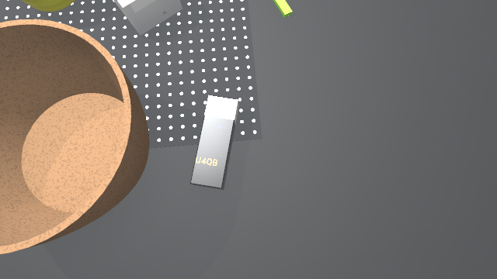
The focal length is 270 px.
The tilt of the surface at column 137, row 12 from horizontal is 90°.
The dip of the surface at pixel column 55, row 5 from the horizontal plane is 78°.
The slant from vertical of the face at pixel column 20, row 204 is 17°.
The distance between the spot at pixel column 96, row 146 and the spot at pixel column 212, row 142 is 11.1cm.
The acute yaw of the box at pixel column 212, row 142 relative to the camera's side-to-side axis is 81°.
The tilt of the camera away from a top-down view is 13°.
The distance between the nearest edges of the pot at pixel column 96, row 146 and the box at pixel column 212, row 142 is 4.0cm.
